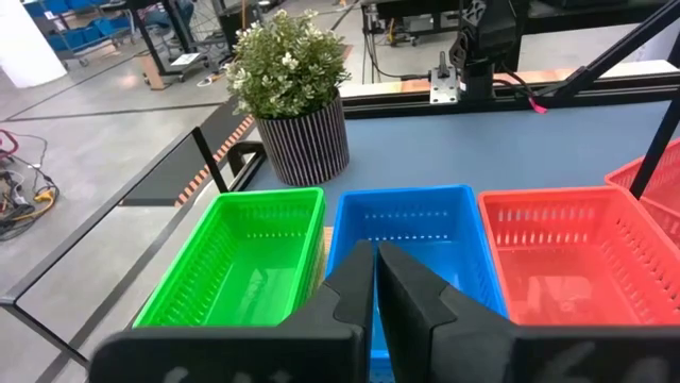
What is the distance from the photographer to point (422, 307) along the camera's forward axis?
6.4 centimetres

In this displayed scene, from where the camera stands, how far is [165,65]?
11.717 ft

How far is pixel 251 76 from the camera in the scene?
0.43 m

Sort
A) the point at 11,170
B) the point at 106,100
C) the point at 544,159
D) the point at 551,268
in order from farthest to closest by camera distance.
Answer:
the point at 106,100, the point at 11,170, the point at 544,159, the point at 551,268

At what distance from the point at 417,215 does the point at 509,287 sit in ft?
0.32

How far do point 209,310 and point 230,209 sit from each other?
9.7 centimetres

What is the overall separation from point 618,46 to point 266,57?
1.761 ft

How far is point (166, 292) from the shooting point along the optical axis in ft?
0.87

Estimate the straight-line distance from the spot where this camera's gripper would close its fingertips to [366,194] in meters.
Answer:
0.20

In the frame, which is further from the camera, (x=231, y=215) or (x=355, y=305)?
(x=231, y=215)

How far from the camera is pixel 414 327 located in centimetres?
6.6

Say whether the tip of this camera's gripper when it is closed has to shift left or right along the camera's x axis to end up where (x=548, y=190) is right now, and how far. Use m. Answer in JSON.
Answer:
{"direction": "right", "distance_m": 0.160}

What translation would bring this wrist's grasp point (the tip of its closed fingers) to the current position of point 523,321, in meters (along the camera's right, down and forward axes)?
(0.129, 0.079, 0.153)

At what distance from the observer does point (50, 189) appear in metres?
2.37

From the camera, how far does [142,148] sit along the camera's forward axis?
2646 mm

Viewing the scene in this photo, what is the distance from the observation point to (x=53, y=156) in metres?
2.81

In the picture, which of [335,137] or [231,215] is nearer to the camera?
[231,215]

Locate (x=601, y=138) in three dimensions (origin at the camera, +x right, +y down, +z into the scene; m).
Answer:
(0.375, -0.081, 0.493)

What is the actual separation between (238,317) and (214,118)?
2.69 metres

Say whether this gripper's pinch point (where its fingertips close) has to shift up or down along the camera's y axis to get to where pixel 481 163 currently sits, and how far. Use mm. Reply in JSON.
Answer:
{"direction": "up", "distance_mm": 65}

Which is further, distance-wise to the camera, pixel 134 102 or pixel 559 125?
pixel 134 102

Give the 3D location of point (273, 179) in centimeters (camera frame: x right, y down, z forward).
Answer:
(-11.2, -2.5, 55.3)

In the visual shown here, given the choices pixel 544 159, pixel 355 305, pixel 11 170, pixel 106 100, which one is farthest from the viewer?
pixel 106 100

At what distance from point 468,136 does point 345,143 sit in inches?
7.89

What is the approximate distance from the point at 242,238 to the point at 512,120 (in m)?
0.48

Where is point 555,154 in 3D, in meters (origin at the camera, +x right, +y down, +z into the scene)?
(0.300, -0.057, 0.483)

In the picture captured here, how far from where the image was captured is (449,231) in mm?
316
